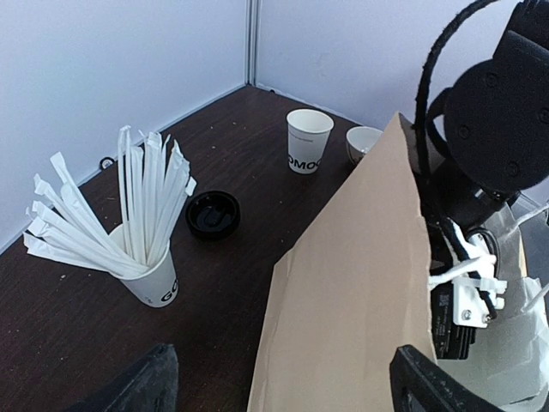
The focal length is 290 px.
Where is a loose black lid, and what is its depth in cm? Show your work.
Position in the image: (213, 213)
Opposite edges: (185, 215), (240, 215)
Size in the image = 240 − 185 = 55 px
Real size ≈ 9.0 cm
Depth = focal length × real size ÷ size in the image = 290 × 9.0 ÷ 55 = 47.5 cm
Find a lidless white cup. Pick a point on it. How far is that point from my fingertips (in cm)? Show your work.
Where the fingertips would meet: pixel (285, 364), depth ≈ 9.3 cm
Lidless white cup: pixel (306, 142), depth ≈ 51.5 cm
Ahead = object depth − fingertip depth = 51.5 − 9.3 = 42.2 cm
Right of the fingertips ≈ 4.4 cm
Down from the fingertips ≈ -18.6 cm
Straight-line distance = √(ahead² + right² + down²) = √(42.2² + 4.4² + (-18.6)²) = 46.3 cm
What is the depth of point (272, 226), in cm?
48.8
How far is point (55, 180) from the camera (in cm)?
48.5
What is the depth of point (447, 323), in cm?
15.7
